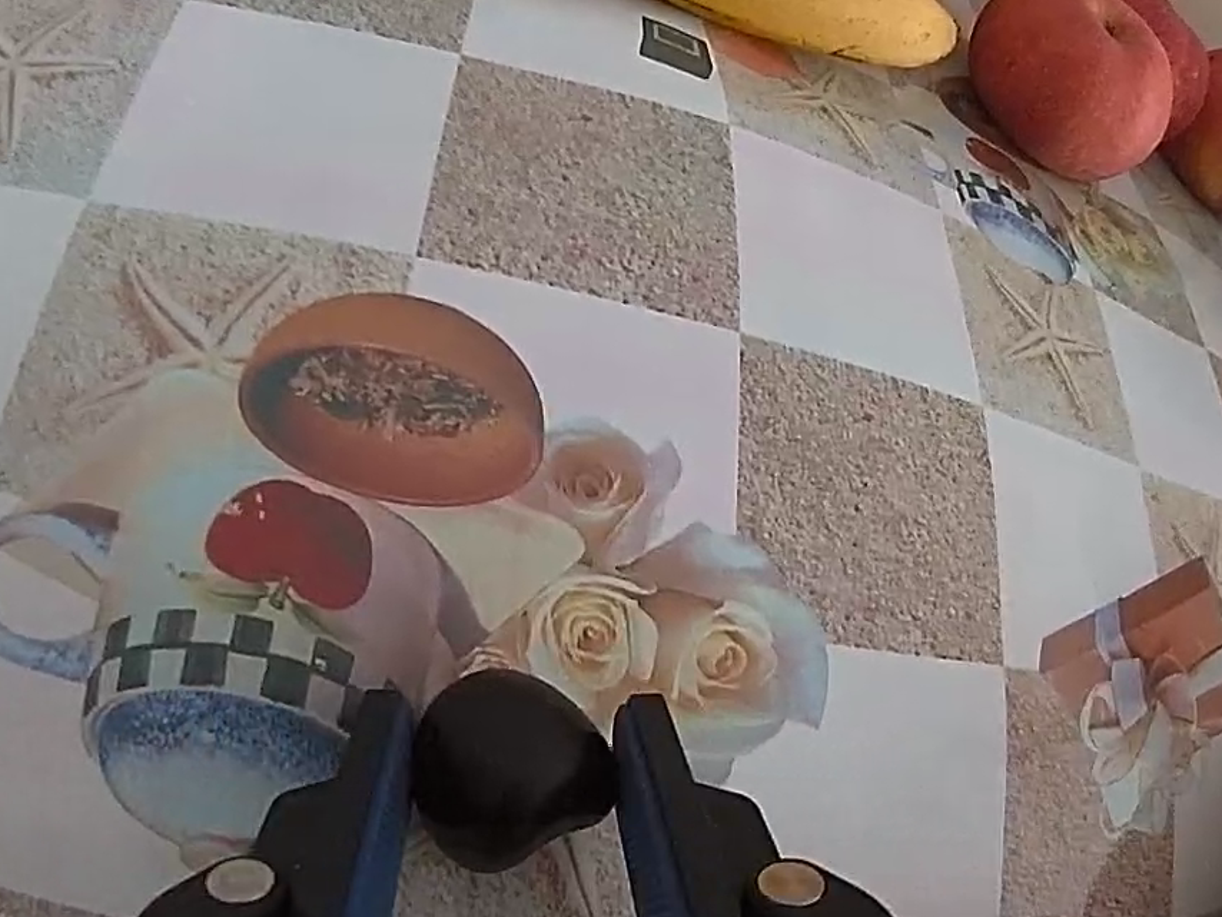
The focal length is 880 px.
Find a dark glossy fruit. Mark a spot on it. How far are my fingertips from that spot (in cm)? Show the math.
Where the fingertips would meet: pixel (502, 713), depth ~ 13.1 cm
Dark glossy fruit: pixel (507, 771), depth ~ 11.1 cm
Ahead = object depth - fingertip depth = 11.1 - 13.1 = -2.0 cm
Right of the fingertips ~ 0.1 cm
Down from the fingertips ~ 0.3 cm
Distance = sqrt(ahead**2 + right**2 + down**2) = sqrt((-2.0)**2 + 0.1**2 + 0.3**2) = 2.0 cm
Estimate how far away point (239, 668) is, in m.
0.126
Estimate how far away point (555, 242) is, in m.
0.170
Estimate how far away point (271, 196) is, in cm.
15.8
